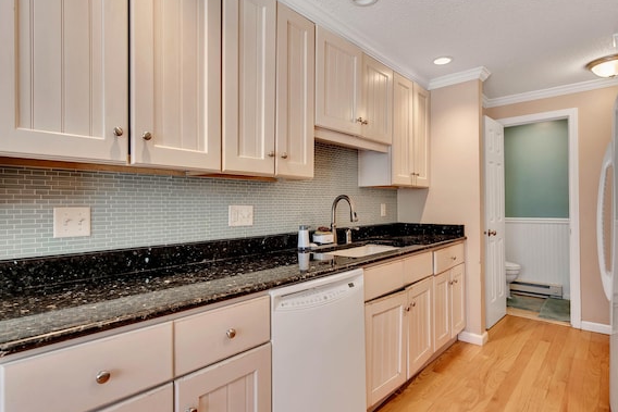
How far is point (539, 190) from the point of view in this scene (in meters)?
4.33

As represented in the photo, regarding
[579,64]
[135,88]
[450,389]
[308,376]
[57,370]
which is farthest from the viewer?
[579,64]

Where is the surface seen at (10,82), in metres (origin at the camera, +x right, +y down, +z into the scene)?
(-0.81, -0.34, 0.95)

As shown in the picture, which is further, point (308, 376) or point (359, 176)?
point (359, 176)

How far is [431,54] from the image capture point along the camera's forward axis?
2.57 m

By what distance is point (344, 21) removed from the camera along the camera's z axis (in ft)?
6.88

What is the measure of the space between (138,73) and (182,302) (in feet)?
2.60

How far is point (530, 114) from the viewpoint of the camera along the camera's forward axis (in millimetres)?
3431

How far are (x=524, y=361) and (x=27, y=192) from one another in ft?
10.3

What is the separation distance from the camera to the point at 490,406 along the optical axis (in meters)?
2.02

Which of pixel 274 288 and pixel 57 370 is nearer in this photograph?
pixel 57 370

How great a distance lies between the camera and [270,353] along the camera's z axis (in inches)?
50.9

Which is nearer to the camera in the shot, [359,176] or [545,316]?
[359,176]

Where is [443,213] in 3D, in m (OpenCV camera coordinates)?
(1.20, 0.07, 3.09)

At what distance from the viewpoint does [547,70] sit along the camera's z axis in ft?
9.24

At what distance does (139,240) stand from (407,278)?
4.88 ft

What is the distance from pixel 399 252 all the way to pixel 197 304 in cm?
129

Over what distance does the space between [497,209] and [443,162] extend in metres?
0.82

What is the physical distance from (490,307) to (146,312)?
3.14 meters

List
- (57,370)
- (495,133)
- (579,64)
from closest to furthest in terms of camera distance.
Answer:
(57,370)
(579,64)
(495,133)

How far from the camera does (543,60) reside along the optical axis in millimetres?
2632

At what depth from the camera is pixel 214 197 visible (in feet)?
5.90

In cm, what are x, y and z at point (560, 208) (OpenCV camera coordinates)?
(306, 3, 419)
